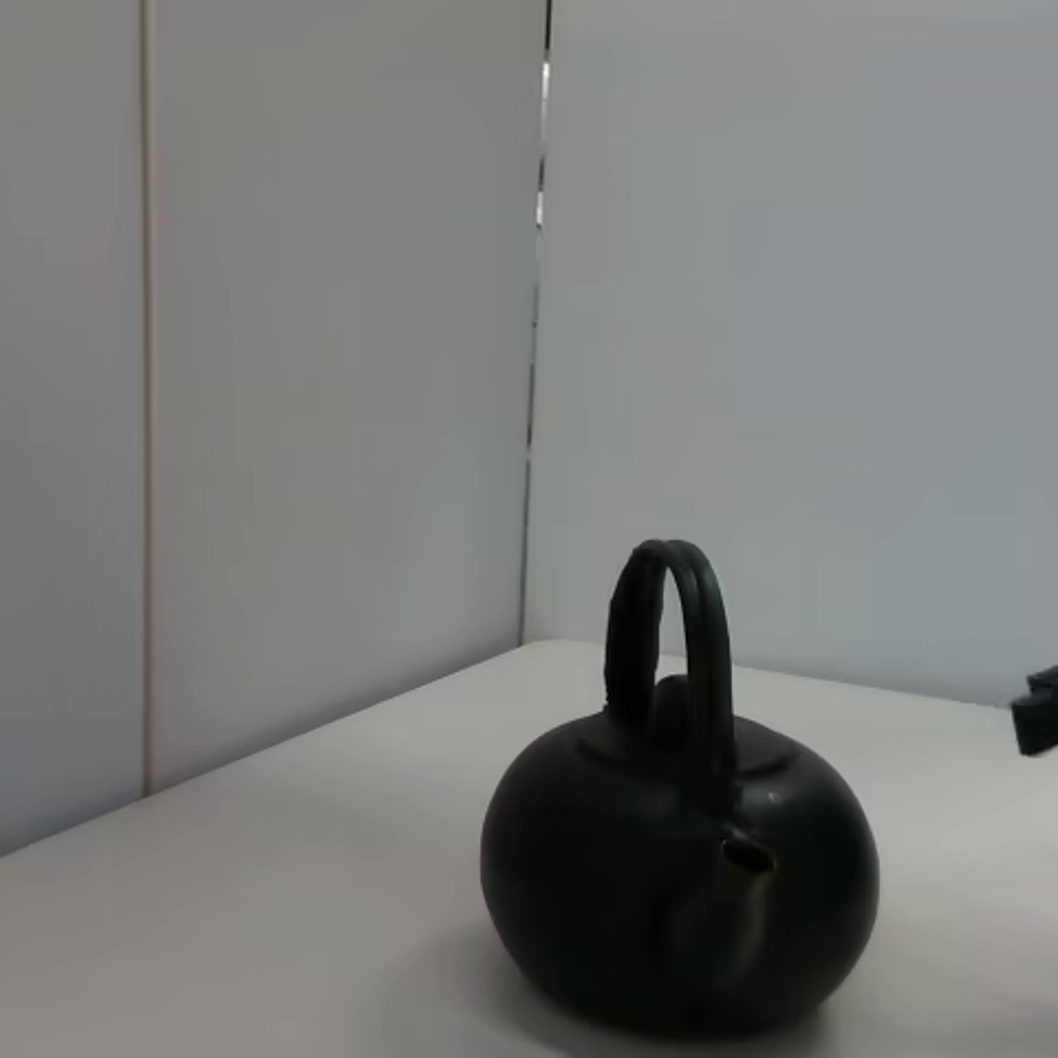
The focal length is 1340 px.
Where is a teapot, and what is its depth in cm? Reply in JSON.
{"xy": [679, 860], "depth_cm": 41.3}
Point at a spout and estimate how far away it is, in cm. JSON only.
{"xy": [713, 937], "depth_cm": 41.0}
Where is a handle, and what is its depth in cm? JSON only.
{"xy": [699, 726], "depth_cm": 42.9}
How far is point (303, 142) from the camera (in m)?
0.71
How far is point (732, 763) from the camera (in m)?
0.43
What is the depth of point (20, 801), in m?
0.59
